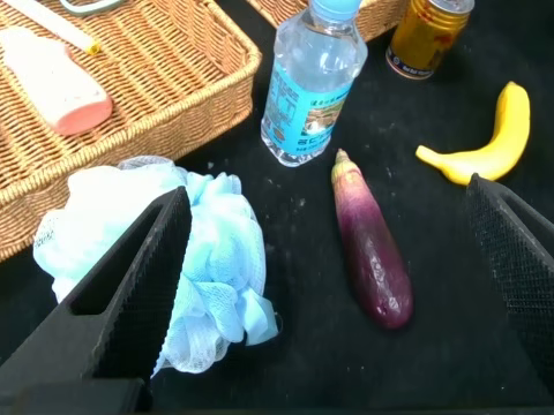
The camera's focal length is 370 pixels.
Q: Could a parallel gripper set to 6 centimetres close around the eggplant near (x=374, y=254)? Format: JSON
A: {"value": true}
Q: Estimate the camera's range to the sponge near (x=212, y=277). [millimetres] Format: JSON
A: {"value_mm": 211}
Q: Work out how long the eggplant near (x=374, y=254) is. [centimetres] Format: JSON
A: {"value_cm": 16.4}
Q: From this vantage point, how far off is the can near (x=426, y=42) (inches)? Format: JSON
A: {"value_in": 16.1}
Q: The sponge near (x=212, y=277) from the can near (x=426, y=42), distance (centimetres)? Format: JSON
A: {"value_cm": 35.2}
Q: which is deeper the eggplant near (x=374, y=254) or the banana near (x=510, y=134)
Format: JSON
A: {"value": "banana"}
